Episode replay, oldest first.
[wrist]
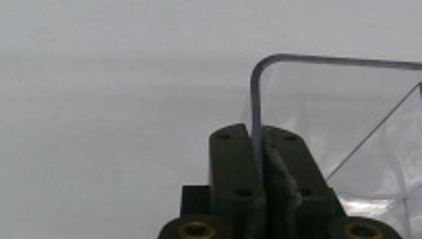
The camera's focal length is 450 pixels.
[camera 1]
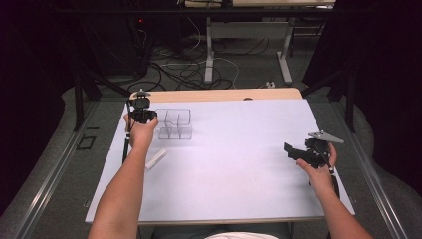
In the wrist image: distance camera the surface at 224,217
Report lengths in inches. 3.3
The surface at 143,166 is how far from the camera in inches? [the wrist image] 7.7
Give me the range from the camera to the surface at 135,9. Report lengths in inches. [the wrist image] 9.0
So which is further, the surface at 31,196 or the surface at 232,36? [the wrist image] surface at 232,36
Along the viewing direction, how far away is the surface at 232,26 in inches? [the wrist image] 9.0
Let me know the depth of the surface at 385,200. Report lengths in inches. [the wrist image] 8.0
